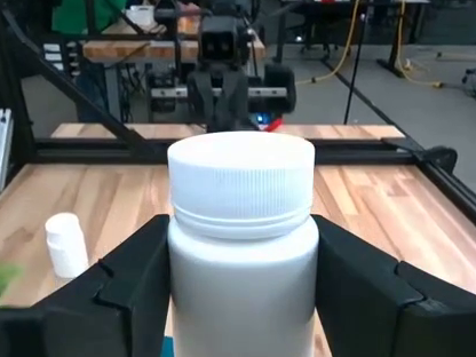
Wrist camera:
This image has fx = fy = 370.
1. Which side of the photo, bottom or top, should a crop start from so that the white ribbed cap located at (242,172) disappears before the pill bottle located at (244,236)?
top
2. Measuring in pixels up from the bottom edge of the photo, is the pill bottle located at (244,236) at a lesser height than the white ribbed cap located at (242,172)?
yes
